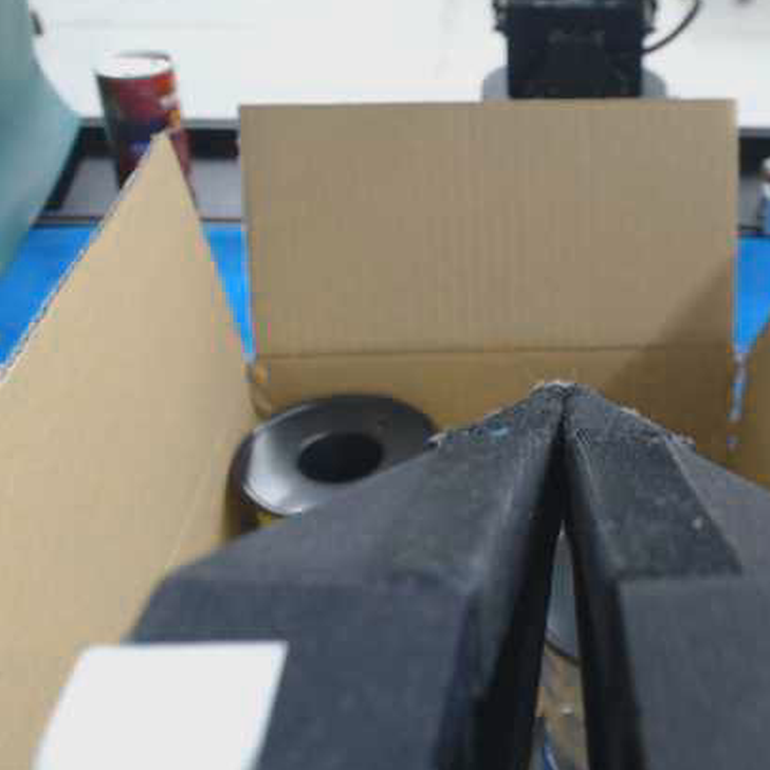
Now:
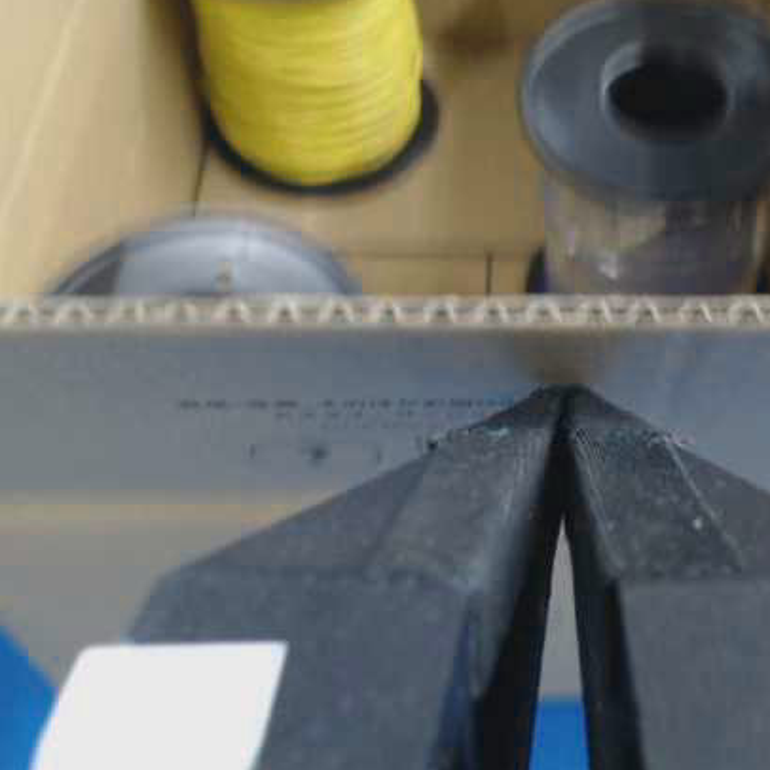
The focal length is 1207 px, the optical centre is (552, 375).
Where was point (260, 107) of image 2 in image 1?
hidden
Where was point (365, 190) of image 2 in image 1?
hidden
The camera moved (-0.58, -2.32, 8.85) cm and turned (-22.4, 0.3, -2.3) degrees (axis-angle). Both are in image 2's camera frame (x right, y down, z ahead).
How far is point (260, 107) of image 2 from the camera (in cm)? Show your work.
Match in image 1: hidden, so can't triangulate
Depth ≈ 38.1 cm
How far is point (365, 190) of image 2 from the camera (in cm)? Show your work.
Match in image 1: hidden, so can't triangulate
Depth ≈ 40.9 cm
